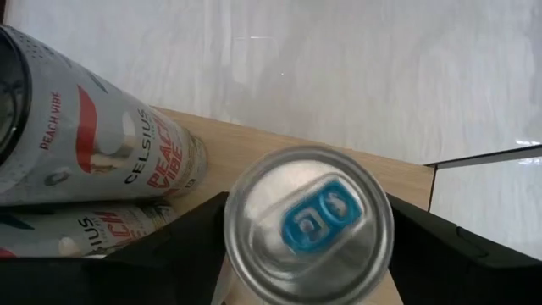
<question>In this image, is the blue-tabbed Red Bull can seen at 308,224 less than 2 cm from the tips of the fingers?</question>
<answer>No</answer>
